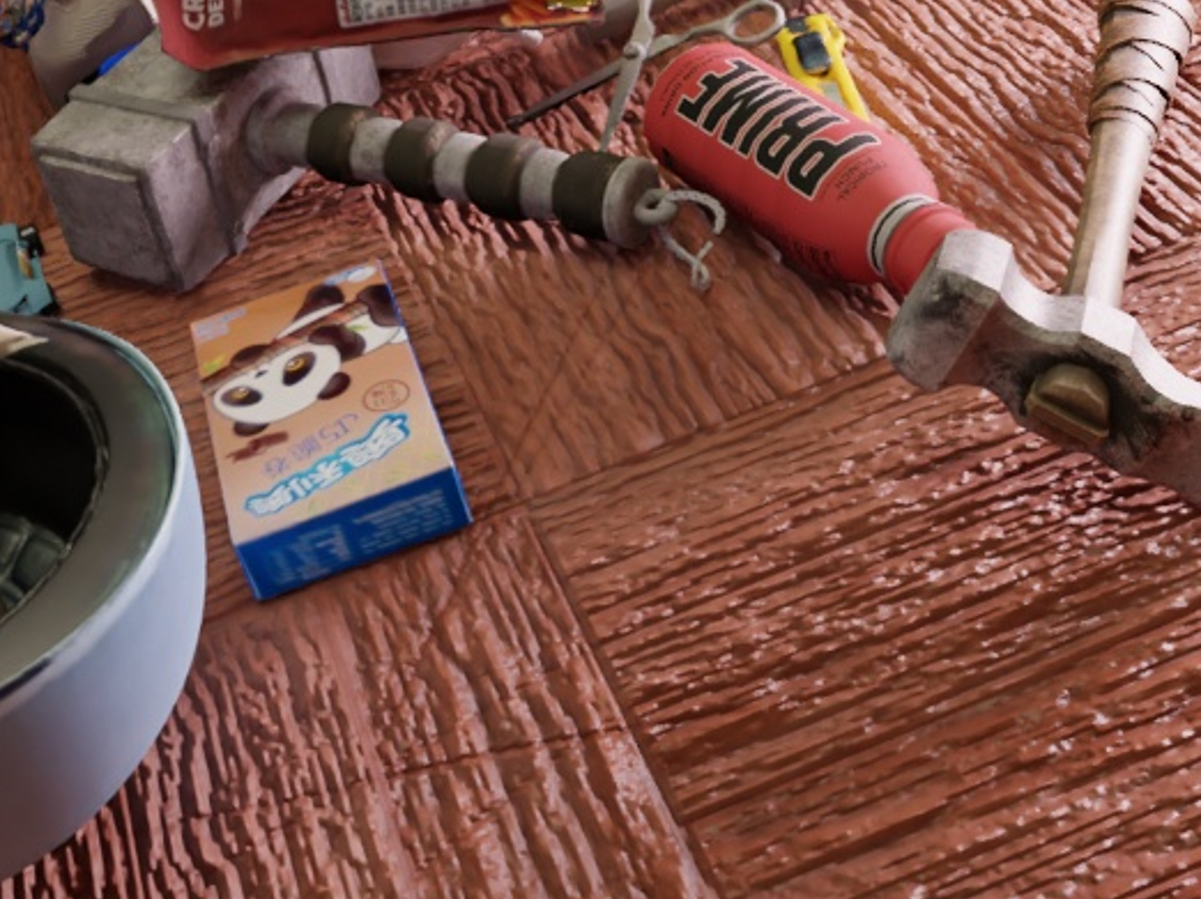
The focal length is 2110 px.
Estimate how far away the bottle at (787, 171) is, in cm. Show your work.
Edges: (664, 66), (928, 263)
Actual size ≈ 13.4 cm
Size in the image = sqrt((928 - 664)^2 + (263 - 66)^2) = 329 px
Depth = focal length * actual size / size in the image = 2110 * 13.4 / 329 = 85.9 cm
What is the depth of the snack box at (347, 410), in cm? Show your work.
Edges: (268, 295), (363, 565)
Actual size ≈ 11.4 cm
Size in the image = sqrt((363 - 268)^2 + (565 - 295)^2) = 286 px
Depth = focal length * actual size / size in the image = 2110 * 11.4 / 286 = 84.1 cm
